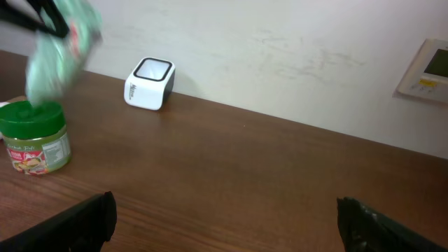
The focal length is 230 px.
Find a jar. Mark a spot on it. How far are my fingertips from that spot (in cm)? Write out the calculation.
Where the fingertips would meet: pixel (221, 208), depth ≈ 9.5 cm
Jar: pixel (33, 129), depth ≈ 27.4 cm
Forward = object depth - fingertip depth = 27.4 - 9.5 = 17.9 cm
Right of the fingertips ≈ -23.0 cm
Down from the fingertips ≈ -3.0 cm
Straight-line distance = sqrt(forward^2 + right^2 + down^2) = sqrt(17.9^2 + (-23.0)^2 + (-3.0)^2) = 29.3 cm
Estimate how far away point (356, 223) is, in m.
0.08
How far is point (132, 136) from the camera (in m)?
0.42
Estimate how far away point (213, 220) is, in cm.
29.7
